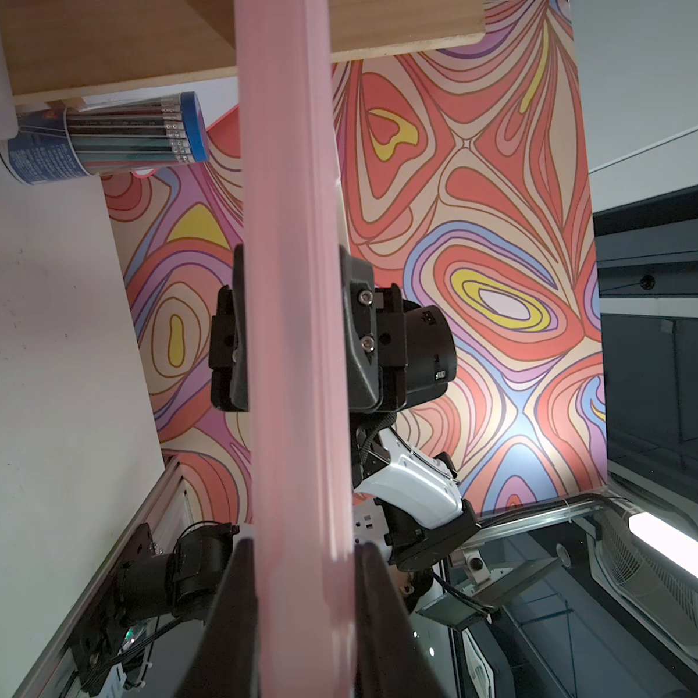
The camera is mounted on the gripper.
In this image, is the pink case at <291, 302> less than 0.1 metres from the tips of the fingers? Yes.
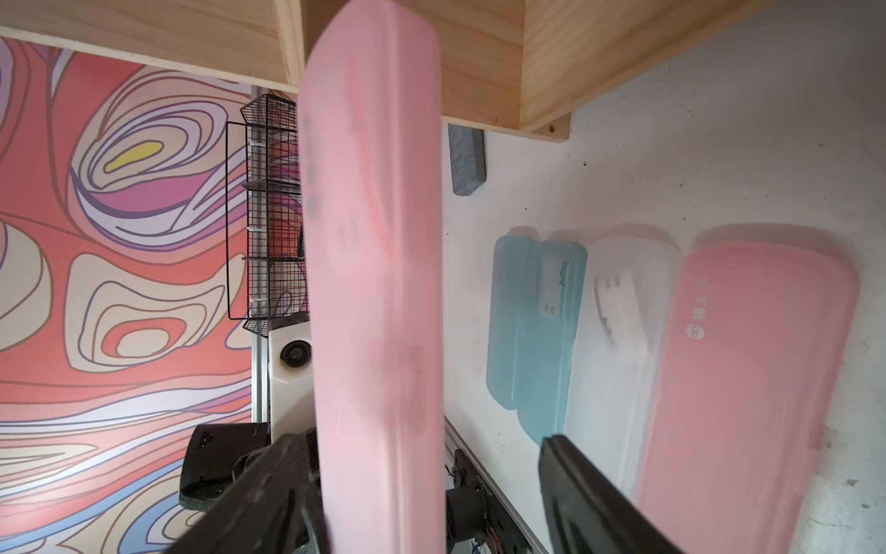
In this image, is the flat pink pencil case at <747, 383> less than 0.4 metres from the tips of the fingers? Yes.
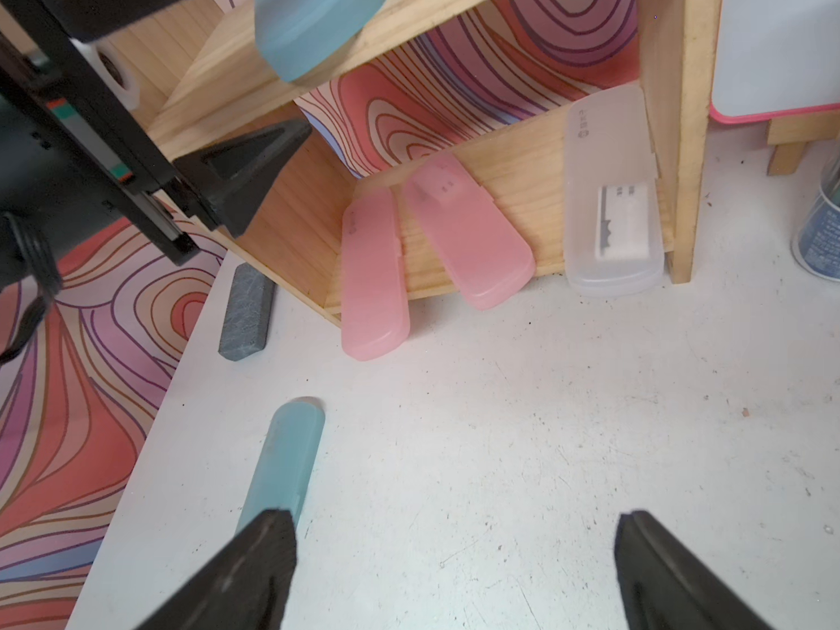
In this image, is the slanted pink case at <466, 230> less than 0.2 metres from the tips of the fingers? No.
